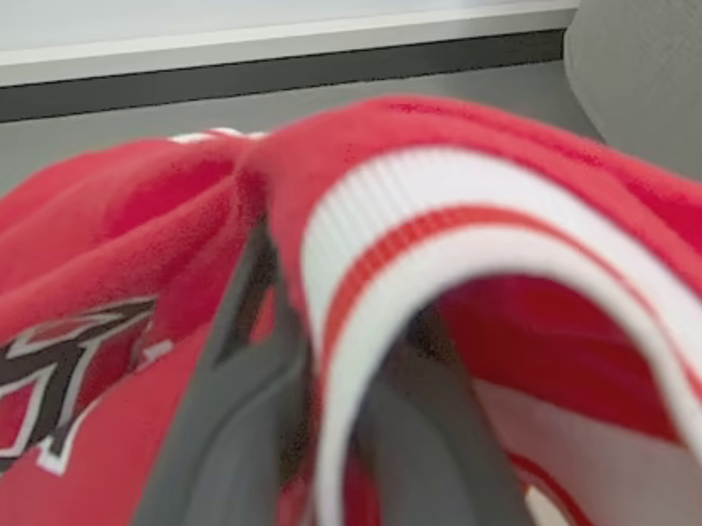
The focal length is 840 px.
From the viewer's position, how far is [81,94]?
0.675 m

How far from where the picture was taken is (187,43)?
0.666m

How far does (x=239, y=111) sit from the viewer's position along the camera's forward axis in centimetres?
68.0

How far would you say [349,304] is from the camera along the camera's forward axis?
0.078 metres

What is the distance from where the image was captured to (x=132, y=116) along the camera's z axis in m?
0.677

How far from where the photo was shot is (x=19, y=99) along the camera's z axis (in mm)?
658

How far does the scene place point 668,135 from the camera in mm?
549

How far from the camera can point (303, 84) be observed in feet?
2.435
